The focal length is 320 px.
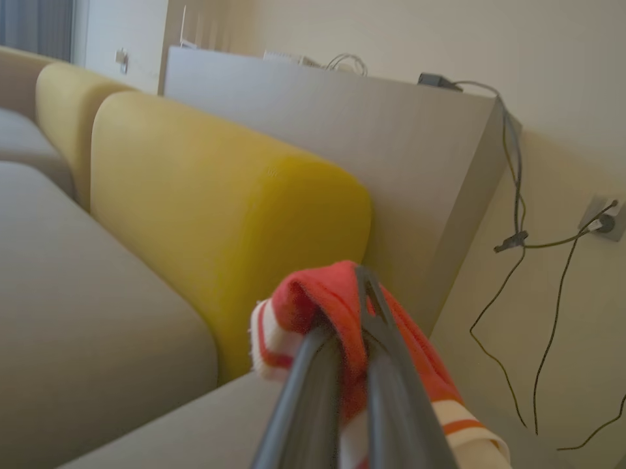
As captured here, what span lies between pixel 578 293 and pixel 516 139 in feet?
1.377

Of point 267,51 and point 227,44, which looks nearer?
point 267,51

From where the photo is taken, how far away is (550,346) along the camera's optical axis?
76.5 cm

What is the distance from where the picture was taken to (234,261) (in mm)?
646

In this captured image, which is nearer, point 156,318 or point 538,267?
point 156,318

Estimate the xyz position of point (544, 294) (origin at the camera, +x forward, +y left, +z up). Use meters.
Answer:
(0.769, -0.613, -0.158)

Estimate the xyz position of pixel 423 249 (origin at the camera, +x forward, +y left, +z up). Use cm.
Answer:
(69.6, -24.9, -3.3)

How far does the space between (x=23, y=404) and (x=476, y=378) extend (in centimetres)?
103.2

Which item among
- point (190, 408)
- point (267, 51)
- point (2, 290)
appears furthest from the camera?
point (267, 51)

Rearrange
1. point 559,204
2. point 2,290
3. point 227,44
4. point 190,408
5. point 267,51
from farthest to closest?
point 227,44
point 267,51
point 559,204
point 2,290
point 190,408

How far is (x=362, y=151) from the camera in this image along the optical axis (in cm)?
77.2

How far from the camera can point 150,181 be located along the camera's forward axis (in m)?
0.928

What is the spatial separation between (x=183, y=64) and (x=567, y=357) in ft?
5.627

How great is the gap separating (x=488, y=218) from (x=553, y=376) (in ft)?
1.518

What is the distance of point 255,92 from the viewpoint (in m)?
1.063

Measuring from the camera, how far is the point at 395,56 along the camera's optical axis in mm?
1022

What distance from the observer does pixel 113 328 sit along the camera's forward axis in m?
0.546

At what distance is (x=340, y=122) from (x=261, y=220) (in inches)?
14.62

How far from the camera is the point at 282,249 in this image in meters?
0.620

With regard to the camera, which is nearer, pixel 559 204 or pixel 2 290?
pixel 2 290

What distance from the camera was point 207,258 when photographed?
2.366 ft

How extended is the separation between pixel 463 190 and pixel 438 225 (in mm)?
89

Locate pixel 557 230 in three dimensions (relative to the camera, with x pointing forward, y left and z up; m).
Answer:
(0.736, -0.619, 0.013)
